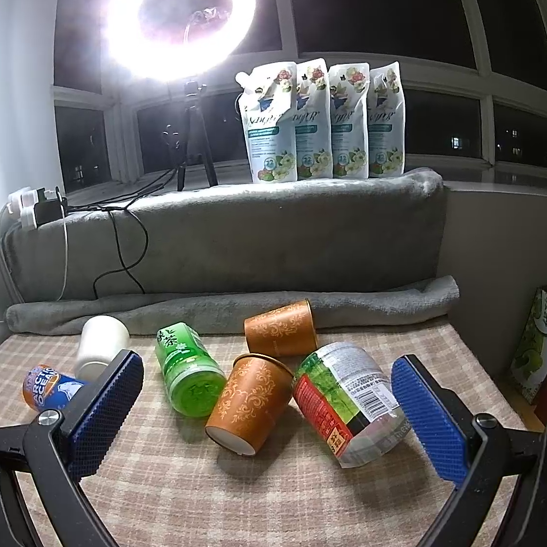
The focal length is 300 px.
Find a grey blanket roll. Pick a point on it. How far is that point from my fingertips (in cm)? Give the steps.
Where the fingertips would meet: pixel (267, 352), depth ≈ 12.9 cm
Grey blanket roll: pixel (234, 308), depth ≈ 43.2 cm
Forward = object depth - fingertip depth = 43.2 - 12.9 = 30.3 cm
Right of the fingertips ≈ -4.5 cm
Down from the fingertips ≈ 1.9 cm
Total distance = √(forward² + right² + down²) = √(30.3² + (-4.5)² + 1.9²) = 30.7 cm
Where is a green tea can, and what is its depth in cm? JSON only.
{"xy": [189, 374], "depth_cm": 27.6}
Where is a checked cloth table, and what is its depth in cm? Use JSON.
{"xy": [263, 513], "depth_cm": 18.7}
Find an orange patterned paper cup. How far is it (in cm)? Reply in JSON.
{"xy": [249, 409], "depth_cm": 24.3}
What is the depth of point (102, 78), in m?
0.921
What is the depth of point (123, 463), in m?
0.234
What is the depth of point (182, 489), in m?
0.211
